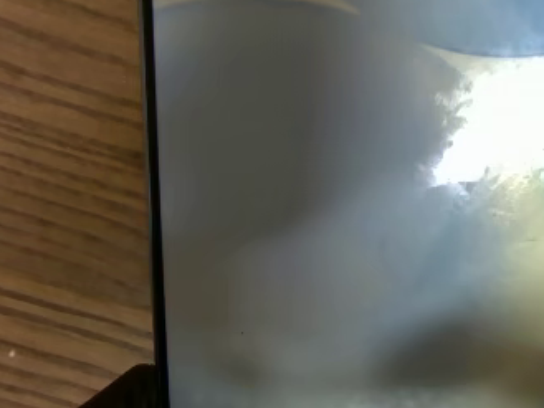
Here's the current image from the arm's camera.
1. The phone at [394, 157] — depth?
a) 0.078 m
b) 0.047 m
a
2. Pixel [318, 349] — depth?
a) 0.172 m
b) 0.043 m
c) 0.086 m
c
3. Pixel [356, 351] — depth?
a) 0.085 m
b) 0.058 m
a
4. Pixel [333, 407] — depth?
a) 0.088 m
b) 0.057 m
a
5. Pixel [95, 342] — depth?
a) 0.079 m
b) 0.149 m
b
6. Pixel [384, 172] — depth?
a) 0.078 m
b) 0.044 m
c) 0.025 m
a
